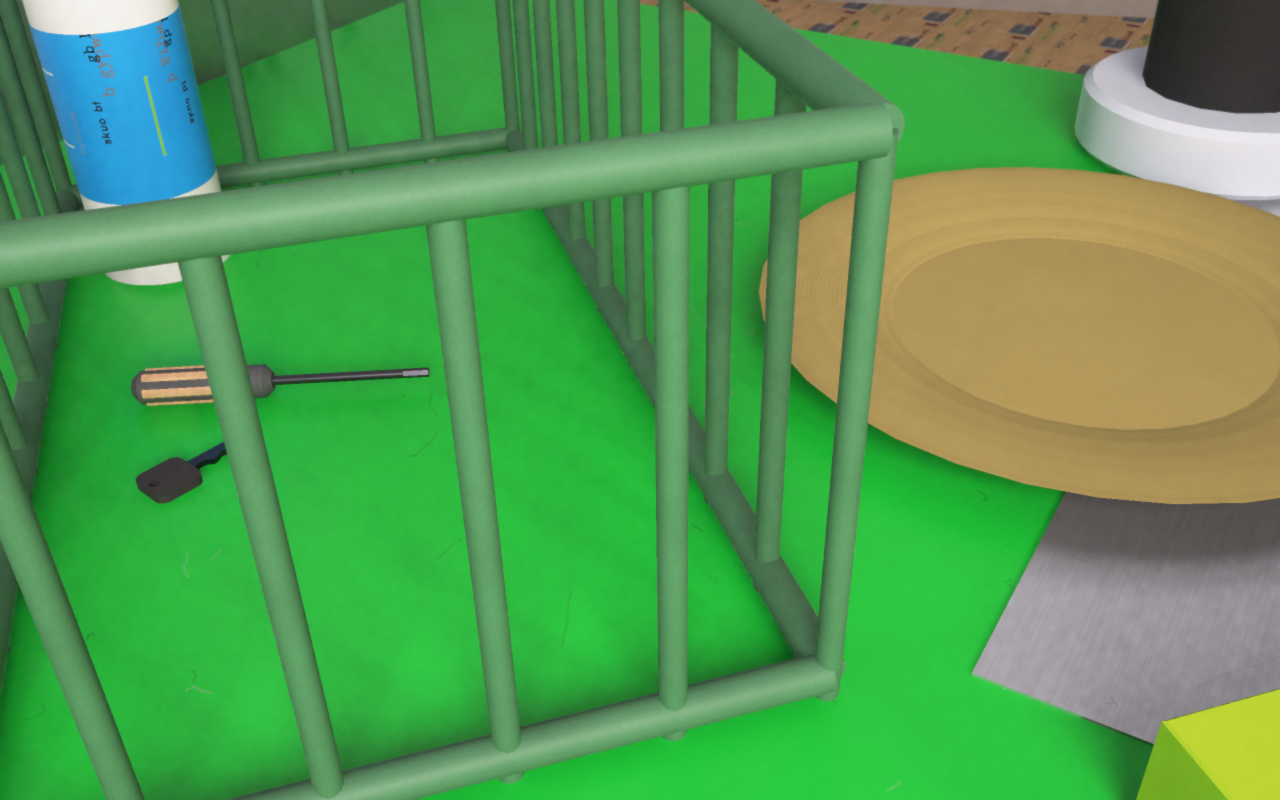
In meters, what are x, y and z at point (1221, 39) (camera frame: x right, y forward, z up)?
(0.282, 0.598, 0.175)

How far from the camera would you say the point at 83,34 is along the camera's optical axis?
1.628ft

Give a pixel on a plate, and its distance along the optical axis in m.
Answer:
(1064,330), 0.505 m

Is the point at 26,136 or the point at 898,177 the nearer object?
the point at 26,136

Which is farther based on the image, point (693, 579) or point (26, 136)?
point (26, 136)

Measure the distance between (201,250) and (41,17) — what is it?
0.34 metres

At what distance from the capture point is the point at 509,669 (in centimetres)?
30.6

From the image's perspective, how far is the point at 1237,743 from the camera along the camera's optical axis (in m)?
0.29

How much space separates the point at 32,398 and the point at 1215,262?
0.49m

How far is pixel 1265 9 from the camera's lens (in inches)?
22.97

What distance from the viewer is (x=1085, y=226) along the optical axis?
1.888 feet

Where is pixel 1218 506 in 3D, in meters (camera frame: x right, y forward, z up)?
(0.196, 0.417, -0.036)

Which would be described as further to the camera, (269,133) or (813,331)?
(269,133)

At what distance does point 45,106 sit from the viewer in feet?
1.95

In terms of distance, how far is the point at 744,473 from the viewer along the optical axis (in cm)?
43.8

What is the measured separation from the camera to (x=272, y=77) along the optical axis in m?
0.79

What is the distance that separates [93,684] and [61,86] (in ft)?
1.09
